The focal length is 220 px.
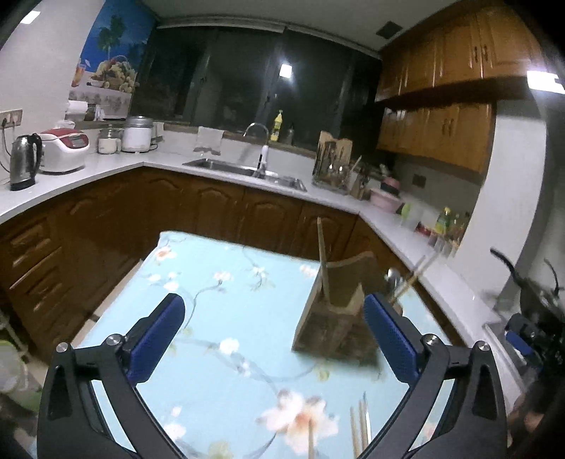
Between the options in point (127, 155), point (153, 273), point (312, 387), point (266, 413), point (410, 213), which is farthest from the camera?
point (127, 155)

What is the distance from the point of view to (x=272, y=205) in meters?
1.299

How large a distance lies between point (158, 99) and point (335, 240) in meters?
2.058

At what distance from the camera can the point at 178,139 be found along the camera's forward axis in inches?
65.16

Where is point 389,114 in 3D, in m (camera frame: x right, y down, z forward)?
(1.013, -1.014, 1.487)

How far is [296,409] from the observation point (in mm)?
233

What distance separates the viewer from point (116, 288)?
3.791 feet

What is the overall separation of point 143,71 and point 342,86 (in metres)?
1.964

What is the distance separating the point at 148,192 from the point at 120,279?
2.052 ft

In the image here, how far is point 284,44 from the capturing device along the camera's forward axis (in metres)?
1.457

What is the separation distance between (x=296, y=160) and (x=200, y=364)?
65.68 inches

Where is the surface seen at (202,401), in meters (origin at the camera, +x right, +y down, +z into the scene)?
(-0.092, 0.226, 0.213)

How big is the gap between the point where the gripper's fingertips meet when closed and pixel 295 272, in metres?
0.454

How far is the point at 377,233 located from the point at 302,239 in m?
0.501

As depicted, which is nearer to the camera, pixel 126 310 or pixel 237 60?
pixel 126 310

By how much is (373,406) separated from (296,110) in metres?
1.984

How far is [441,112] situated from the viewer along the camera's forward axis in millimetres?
847

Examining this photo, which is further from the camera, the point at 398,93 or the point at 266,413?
the point at 398,93

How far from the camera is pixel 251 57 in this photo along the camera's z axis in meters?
1.522

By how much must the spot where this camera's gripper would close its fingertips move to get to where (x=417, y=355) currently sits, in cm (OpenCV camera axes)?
(5.3, 1.0, -7.4)

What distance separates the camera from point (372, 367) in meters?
0.319

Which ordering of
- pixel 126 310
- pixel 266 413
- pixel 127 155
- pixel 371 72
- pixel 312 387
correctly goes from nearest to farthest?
1. pixel 266 413
2. pixel 312 387
3. pixel 126 310
4. pixel 127 155
5. pixel 371 72

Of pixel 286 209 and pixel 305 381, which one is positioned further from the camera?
pixel 286 209

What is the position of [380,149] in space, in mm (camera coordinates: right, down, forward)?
(939, -719, 1634)

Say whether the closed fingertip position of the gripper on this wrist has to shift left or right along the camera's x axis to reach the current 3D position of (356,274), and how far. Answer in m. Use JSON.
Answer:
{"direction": "right", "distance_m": 0.138}

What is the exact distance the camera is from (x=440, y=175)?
1.177 metres

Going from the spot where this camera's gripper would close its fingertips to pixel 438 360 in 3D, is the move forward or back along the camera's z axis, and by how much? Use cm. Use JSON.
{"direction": "back", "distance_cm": 8.1}
